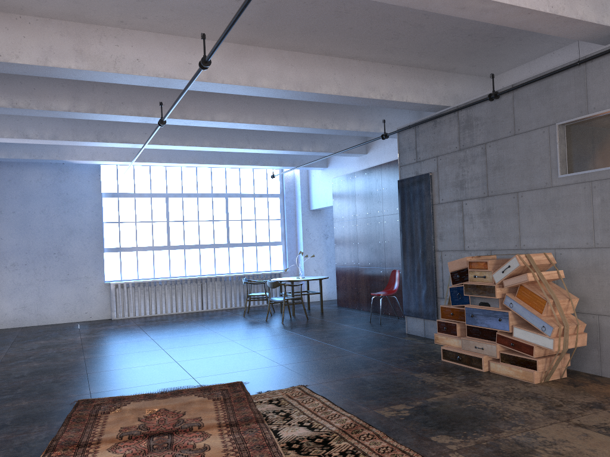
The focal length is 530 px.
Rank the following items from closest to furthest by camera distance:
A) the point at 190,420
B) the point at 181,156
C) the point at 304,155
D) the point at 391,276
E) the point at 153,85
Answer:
the point at 190,420 < the point at 153,85 < the point at 391,276 < the point at 181,156 < the point at 304,155

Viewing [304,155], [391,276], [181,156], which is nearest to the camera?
[391,276]

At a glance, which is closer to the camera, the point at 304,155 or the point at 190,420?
the point at 190,420

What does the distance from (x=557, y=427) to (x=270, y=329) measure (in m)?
6.25

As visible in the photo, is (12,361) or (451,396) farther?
(12,361)

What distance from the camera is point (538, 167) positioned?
6.11 m

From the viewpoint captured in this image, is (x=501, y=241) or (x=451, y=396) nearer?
(x=451, y=396)

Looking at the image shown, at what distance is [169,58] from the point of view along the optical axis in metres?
6.01

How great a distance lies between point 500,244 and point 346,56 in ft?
10.4

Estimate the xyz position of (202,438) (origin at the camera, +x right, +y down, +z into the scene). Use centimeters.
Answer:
(-97, 153, 408)

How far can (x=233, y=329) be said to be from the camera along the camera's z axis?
990 cm

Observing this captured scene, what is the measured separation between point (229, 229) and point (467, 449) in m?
11.0

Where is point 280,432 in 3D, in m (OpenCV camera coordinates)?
(-0.37, 1.51, 4.12)

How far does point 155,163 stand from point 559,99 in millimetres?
8517

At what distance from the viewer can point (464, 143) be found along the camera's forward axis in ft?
23.7

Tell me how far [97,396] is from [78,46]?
3.71 meters

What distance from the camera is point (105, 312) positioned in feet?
40.7

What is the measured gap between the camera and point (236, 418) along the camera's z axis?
4.52 metres

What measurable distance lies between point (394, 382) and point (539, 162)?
3011mm

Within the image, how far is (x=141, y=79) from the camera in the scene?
5997 mm

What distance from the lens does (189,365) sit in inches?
272

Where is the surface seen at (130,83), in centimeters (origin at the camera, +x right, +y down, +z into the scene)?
(-229, -182, 612)

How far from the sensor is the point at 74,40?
18.3ft
